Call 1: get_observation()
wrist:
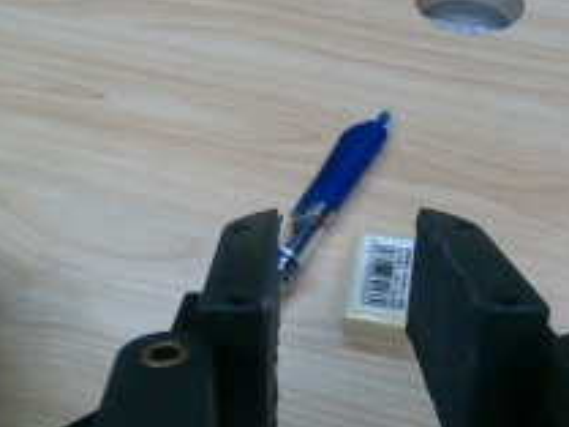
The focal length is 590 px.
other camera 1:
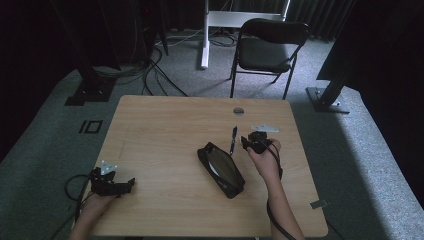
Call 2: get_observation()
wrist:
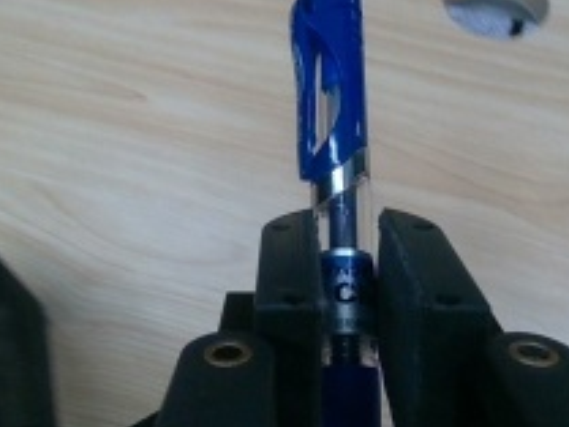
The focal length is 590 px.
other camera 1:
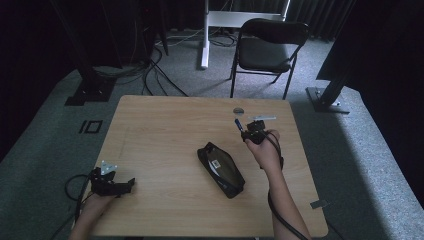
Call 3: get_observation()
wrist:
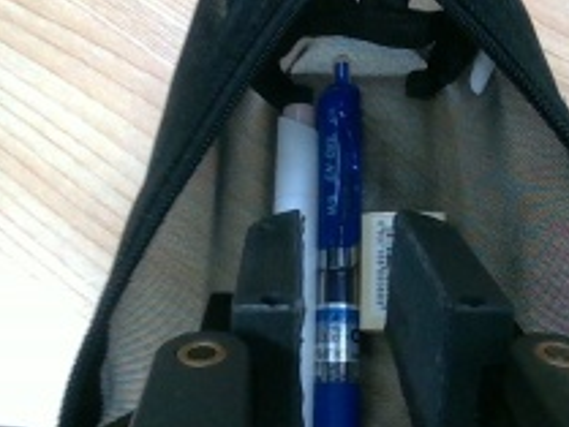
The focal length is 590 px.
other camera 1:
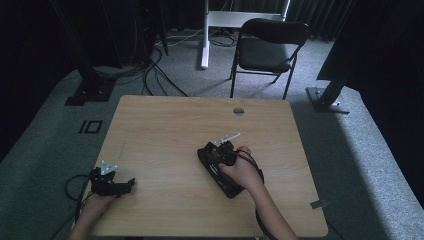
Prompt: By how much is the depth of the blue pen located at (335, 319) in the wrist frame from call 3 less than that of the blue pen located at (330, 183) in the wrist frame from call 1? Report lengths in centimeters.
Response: 5.8 cm

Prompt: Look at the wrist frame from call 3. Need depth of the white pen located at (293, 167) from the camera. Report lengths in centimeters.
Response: around 17.0 cm

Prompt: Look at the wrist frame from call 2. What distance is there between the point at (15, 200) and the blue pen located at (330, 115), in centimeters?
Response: around 19.1 cm

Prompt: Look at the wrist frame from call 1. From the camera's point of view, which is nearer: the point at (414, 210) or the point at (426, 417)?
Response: the point at (426, 417)

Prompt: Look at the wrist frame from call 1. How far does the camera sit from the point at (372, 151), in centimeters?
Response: around 22.1 cm

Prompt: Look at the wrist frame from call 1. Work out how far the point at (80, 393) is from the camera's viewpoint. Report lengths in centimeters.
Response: around 18.2 cm

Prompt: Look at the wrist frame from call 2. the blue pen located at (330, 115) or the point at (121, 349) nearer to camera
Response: the blue pen located at (330, 115)

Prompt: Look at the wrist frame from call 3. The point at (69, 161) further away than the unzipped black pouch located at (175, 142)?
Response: yes

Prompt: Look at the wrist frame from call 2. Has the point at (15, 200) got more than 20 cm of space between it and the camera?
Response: yes

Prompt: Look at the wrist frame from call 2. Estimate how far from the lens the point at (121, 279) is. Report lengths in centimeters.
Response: around 23.1 cm

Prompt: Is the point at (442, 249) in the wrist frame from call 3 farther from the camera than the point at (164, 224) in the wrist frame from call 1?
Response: no

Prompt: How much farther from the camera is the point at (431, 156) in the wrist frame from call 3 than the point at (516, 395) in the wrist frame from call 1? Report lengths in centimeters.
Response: 10.2 cm

